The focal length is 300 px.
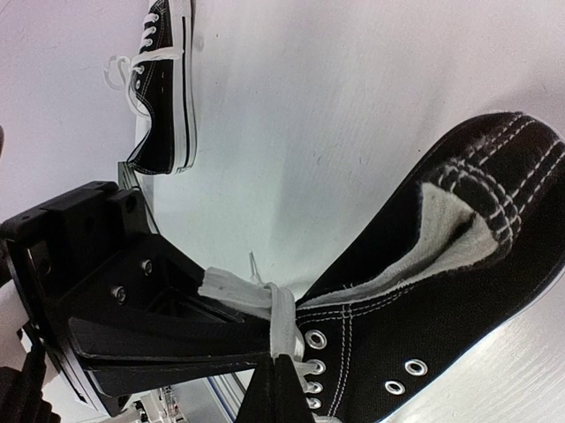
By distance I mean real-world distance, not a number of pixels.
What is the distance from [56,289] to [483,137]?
5.28 inches

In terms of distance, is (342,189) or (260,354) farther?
(342,189)

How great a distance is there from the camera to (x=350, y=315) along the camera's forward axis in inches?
4.18

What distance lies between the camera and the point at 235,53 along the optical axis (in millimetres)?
227

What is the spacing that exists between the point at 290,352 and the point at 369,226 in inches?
2.16

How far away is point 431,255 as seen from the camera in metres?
0.073

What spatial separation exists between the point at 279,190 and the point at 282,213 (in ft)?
0.051

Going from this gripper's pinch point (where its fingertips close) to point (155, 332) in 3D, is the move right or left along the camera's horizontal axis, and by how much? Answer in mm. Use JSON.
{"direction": "left", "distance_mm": 42}

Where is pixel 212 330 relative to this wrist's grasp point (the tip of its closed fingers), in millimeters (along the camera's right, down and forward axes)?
(-24, -10, 4)

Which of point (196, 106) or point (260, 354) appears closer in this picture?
point (260, 354)

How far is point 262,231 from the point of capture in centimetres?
22.9

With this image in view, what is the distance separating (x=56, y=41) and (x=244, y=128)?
480 mm

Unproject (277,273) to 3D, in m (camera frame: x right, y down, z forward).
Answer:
(0.001, 0.045, 0.219)

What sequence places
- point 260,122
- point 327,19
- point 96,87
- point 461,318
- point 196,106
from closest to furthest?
1. point 461,318
2. point 327,19
3. point 260,122
4. point 196,106
5. point 96,87

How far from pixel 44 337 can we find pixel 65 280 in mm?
26

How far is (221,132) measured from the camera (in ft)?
0.857

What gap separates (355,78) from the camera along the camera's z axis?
0.139m

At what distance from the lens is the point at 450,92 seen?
0.102 meters

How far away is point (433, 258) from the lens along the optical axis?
0.242 ft

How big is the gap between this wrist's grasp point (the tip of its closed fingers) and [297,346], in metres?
0.026

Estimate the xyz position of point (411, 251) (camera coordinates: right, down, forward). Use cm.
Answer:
(3.7, 1.1, 7.7)

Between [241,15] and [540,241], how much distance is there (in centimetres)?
24.8

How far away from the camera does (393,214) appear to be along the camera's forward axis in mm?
99

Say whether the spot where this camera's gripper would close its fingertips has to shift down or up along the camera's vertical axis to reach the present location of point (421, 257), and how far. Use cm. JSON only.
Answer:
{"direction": "up", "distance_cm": 3.9}

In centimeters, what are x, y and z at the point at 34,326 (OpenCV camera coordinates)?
(-9.6, 4.6, 8.9)

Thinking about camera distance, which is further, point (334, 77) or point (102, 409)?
point (334, 77)

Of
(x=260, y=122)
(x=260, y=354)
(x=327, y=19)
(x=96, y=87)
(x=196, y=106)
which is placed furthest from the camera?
(x=96, y=87)
